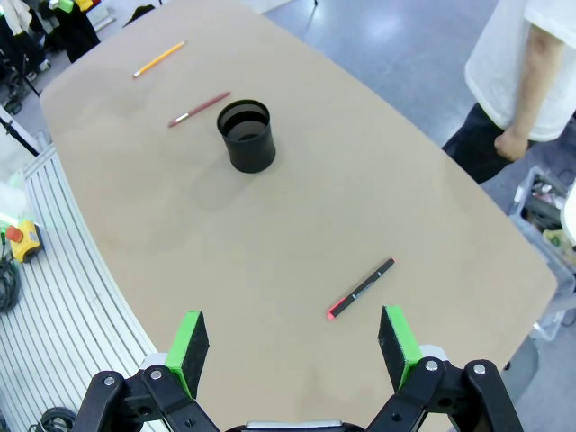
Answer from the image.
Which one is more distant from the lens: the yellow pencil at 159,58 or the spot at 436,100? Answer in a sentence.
Given the yellow pencil at 159,58 and the spot at 436,100, the farther one from the lens is the spot at 436,100.
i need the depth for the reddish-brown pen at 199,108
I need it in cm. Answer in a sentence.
Measured from the camera, the reddish-brown pen at 199,108 is 61.3 cm away.
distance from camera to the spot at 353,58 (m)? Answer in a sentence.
Along the camera's viewing axis, the spot at 353,58 is 1.926 m out.
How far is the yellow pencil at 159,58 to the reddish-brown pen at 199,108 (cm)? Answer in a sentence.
The reddish-brown pen at 199,108 lies at a distance from the yellow pencil at 159,58 of about 22.4 cm.
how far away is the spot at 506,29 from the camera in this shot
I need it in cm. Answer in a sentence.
The spot at 506,29 is at a depth of 52.0 cm.
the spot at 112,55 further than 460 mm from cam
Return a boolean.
True
